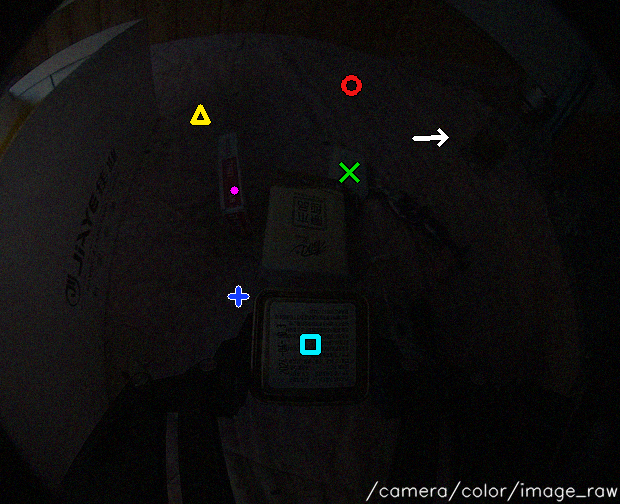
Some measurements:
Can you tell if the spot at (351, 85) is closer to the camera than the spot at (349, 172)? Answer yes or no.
no
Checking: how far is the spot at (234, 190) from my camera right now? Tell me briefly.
Close to 131 mm.
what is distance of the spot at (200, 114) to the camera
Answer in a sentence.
The depth is 199 mm.
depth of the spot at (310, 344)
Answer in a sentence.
That's 84 mm.
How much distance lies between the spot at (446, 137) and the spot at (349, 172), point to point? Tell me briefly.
Looks like 252 mm.
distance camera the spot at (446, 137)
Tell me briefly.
297 mm, roughly.
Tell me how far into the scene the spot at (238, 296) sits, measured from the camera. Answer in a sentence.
I'd estimate 146 mm.
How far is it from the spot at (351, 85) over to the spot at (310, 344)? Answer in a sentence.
That's roughly 356 mm.
